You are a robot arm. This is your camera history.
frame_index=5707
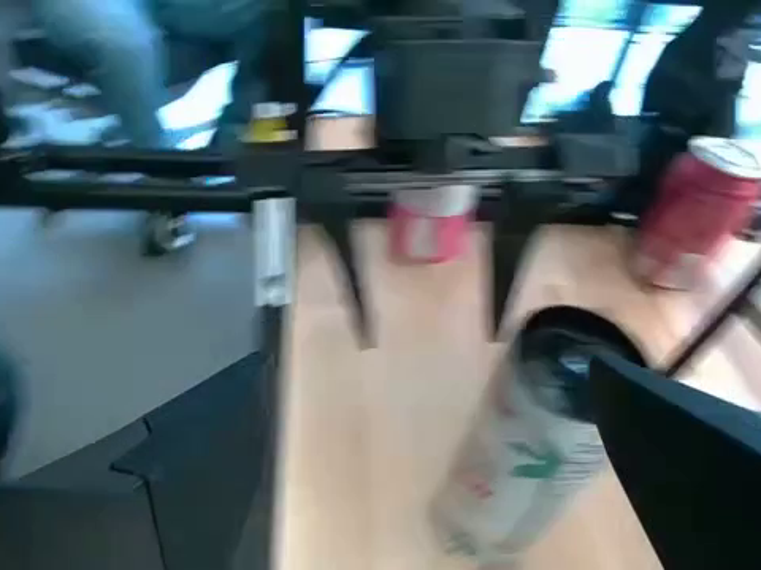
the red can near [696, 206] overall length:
5 in.
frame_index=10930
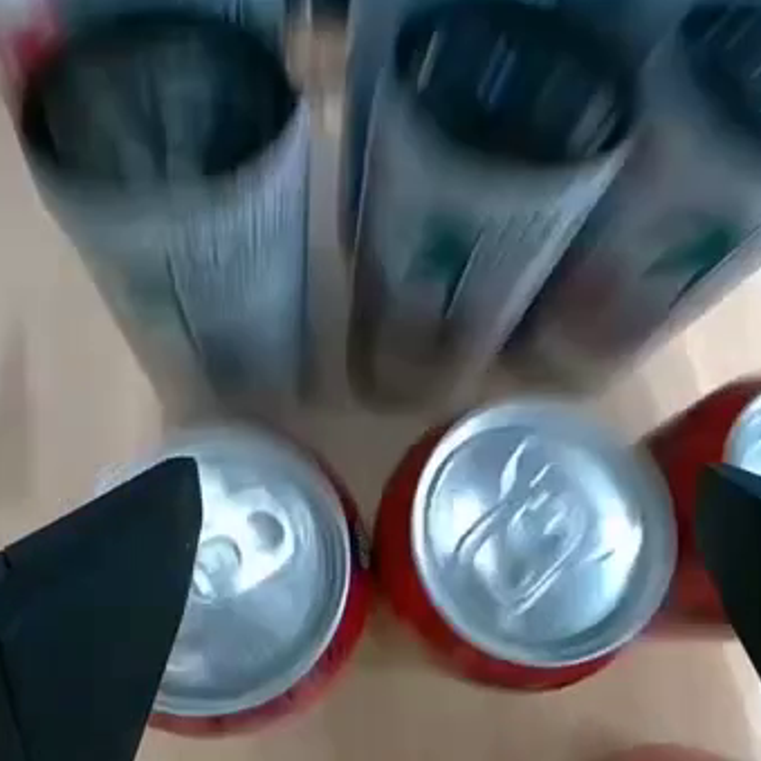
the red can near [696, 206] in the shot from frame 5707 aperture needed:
3 in.
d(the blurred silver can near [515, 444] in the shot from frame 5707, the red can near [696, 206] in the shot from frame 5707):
12 in.
